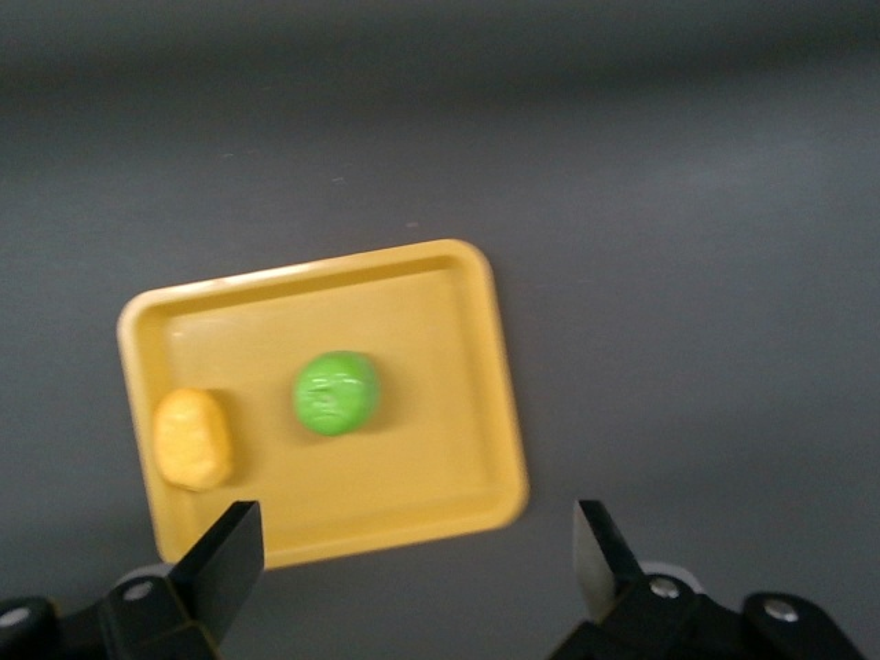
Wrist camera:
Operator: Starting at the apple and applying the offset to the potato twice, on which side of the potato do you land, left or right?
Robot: left
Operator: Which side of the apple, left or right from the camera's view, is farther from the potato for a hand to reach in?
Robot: right
